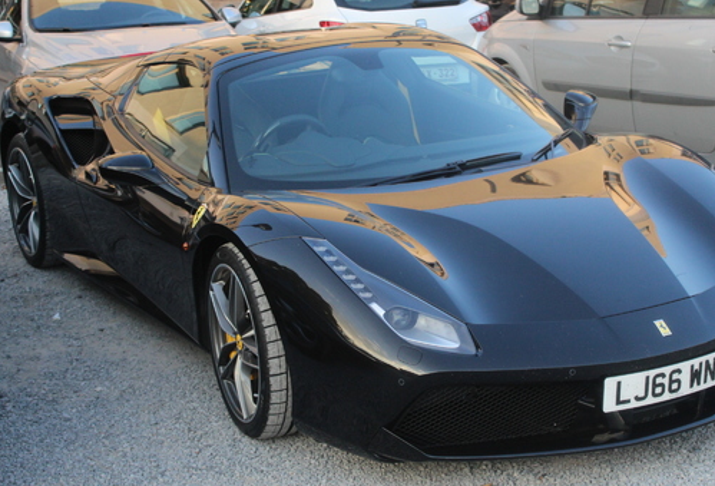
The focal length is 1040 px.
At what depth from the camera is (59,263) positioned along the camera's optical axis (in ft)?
18.3

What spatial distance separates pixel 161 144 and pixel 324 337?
1584 millimetres

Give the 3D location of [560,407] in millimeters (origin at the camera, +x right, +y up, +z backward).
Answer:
(575, -466, -2909)

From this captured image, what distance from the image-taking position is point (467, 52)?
4.64 m

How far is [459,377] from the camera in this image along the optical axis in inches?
112

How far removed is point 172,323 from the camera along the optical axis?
4.17 m

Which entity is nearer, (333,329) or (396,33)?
(333,329)

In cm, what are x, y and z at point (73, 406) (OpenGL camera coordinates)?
(-106, -61, -389)

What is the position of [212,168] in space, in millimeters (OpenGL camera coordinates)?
(-530, 273, -3820)

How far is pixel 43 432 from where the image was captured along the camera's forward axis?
145 inches

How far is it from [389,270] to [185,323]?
1152 mm

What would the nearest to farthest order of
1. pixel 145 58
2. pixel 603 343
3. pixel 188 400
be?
pixel 603 343, pixel 188 400, pixel 145 58

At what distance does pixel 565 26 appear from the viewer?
6849 mm

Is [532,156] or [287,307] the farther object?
[532,156]

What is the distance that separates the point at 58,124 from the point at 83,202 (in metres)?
0.61

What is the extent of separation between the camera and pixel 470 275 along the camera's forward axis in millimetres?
3115

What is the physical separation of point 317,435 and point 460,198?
95cm

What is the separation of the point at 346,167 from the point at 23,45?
524cm

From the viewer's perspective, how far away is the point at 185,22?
28.9ft

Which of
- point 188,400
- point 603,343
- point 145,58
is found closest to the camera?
point 603,343

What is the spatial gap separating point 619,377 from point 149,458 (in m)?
1.57

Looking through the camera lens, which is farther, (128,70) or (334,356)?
(128,70)

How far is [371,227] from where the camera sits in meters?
3.32
